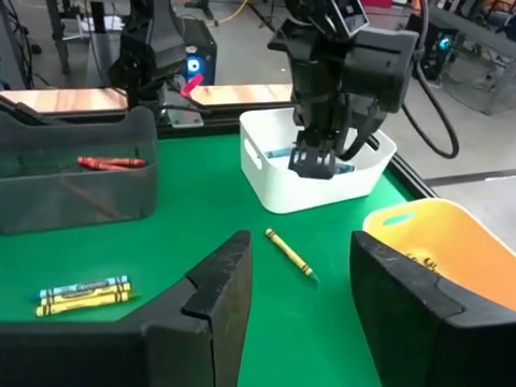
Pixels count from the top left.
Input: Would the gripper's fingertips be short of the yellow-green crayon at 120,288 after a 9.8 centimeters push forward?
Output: yes
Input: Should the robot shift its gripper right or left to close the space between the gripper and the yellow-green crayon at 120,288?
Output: left
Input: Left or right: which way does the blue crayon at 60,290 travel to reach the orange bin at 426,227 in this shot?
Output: right
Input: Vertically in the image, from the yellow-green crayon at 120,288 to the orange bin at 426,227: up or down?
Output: up
